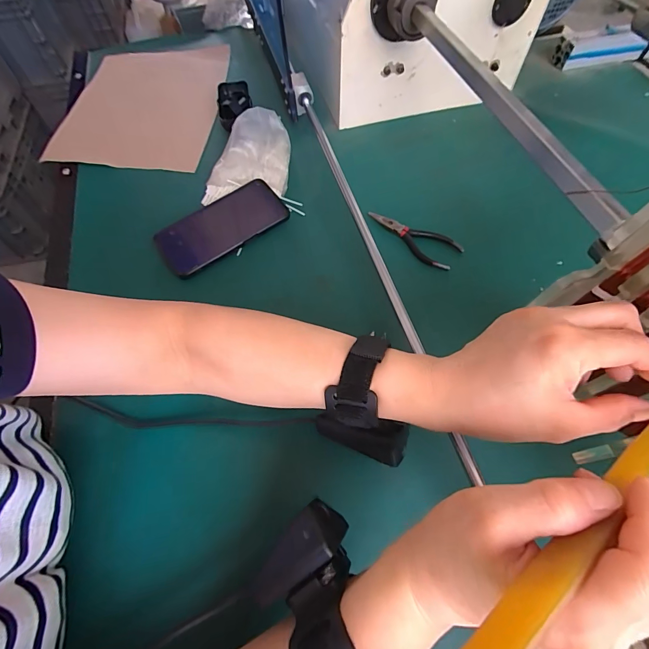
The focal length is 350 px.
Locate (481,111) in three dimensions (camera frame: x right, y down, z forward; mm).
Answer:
(261, -353, 583)

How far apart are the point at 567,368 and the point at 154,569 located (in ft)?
1.10

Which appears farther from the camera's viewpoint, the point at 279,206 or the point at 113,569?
the point at 279,206

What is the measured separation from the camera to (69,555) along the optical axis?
0.28 m

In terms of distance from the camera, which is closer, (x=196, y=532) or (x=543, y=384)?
(x=543, y=384)

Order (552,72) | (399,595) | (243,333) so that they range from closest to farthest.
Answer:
(399,595), (243,333), (552,72)

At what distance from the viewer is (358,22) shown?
1.497 feet

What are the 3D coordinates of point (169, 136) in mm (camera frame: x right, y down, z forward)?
(-249, -302, 565)

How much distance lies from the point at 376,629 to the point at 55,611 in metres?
0.23

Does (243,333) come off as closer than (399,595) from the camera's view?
No

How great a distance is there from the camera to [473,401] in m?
0.20

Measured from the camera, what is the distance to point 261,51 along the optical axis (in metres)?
0.68

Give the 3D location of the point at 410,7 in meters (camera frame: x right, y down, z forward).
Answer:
(0.100, -0.372, 0.413)

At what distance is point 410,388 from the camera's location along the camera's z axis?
0.707 ft

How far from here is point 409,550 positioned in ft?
0.60

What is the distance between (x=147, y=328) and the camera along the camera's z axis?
245mm

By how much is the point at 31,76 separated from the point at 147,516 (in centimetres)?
199.7

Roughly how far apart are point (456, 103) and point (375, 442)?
588 millimetres

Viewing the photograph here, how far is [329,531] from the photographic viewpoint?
0.707 ft

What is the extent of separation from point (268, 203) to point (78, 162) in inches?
12.70

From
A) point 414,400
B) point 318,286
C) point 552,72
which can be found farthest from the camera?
point 552,72

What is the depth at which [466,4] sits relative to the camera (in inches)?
18.74

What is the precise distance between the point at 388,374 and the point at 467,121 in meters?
0.54
